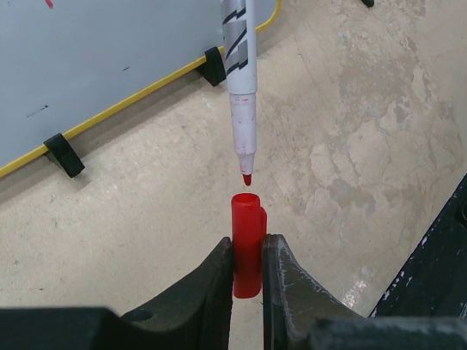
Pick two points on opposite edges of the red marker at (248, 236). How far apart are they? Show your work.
Actual size: about 4.1 cm
Opposite edges: (248, 193), (250, 297)
Apparent size = sqrt((250 - 248)^2 + (297 - 193)^2) = 104 px
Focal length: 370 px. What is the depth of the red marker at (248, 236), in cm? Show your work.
Distance = focal length * actual size / apparent size = 370 * 4.1 / 104 = 14.6 cm
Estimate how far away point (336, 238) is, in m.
0.323
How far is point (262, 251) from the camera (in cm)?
13.9
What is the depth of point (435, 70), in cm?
45.0
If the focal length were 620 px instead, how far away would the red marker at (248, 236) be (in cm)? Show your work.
Distance = focal length * actual size / apparent size = 620 * 4.1 / 104 = 24.4 cm
